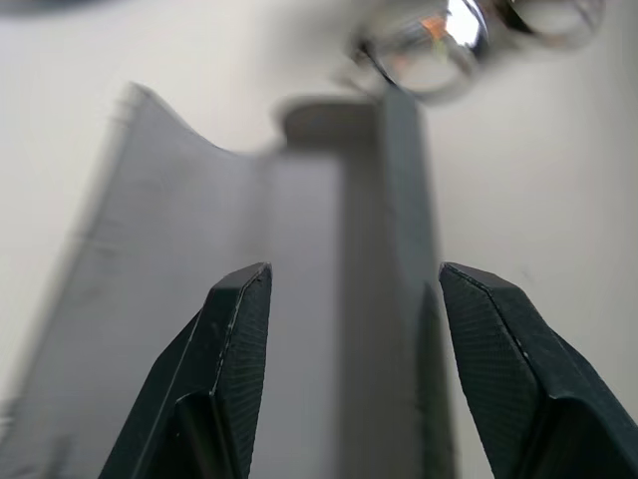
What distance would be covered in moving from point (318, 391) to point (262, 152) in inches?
4.17

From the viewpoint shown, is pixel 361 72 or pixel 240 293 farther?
pixel 361 72

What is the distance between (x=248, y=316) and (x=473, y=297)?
0.046 m

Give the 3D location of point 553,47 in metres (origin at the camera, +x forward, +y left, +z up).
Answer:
(0.180, -0.108, 0.089)

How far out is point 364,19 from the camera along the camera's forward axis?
0.691ft

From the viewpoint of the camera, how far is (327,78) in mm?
193

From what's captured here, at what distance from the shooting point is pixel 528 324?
67mm

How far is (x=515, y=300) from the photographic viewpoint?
0.073 metres

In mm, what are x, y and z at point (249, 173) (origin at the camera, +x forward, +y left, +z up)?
(172, 30, 29)

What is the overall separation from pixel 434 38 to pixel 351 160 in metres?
0.085

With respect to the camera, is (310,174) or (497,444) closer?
(497,444)

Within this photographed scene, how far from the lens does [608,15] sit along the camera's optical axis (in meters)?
0.183

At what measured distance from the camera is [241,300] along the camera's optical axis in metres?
0.076

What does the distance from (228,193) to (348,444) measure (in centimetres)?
10.8

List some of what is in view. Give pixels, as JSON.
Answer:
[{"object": "open grey case", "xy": [300, 280]}]

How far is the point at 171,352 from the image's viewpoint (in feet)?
0.219

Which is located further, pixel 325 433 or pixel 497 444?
pixel 325 433

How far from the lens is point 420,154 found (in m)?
0.151
